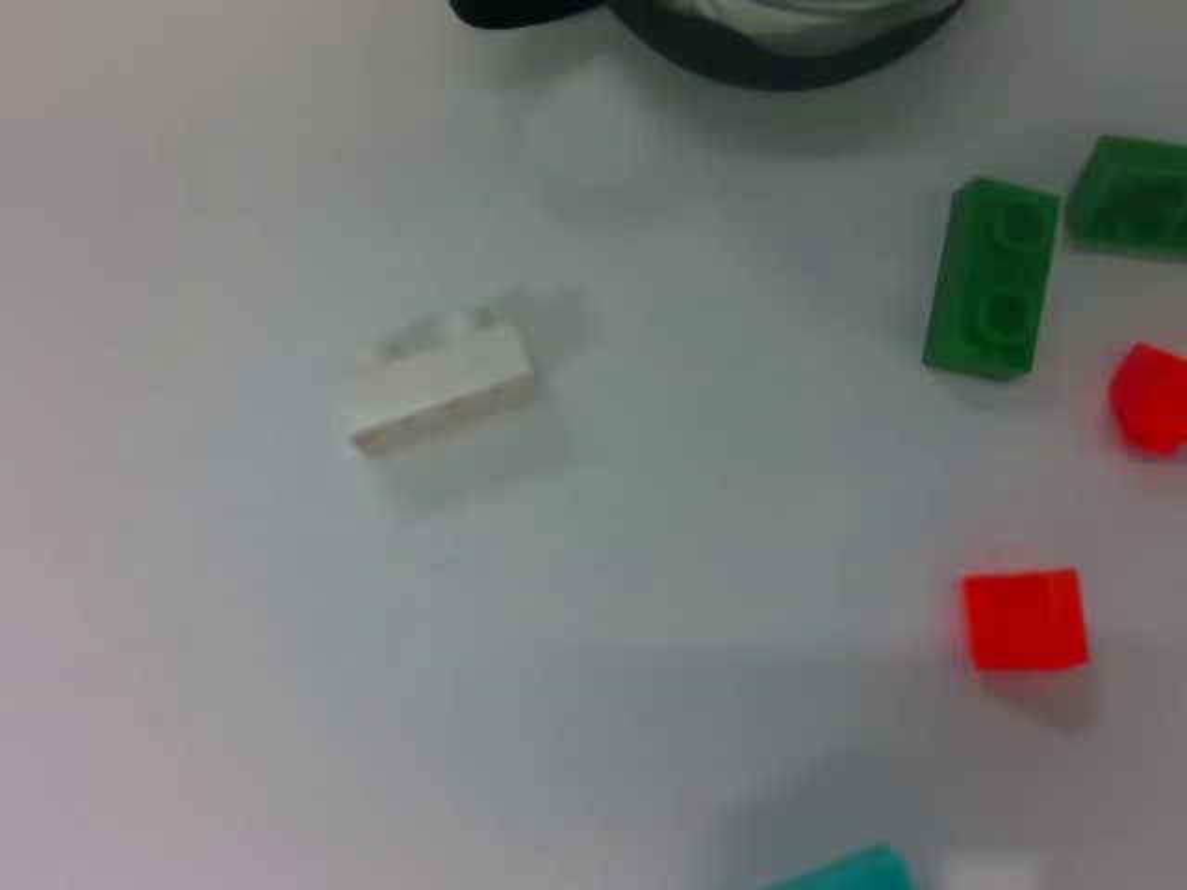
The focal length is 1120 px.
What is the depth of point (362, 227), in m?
0.195
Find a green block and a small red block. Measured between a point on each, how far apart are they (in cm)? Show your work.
Green block: pixel (995, 277), depth ≈ 19.7 cm
Small red block: pixel (1026, 620), depth ≈ 18.7 cm
Offset in the image plane ≈ 5.8 cm
Depth offset = 19.7 − 18.7 = 1.0 cm
Total distance = √(offset in the image plane² + depth offset²) = √(5.8² + 1.0²) = 5.9 cm
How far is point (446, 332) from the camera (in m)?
0.193
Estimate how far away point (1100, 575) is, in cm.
19.9
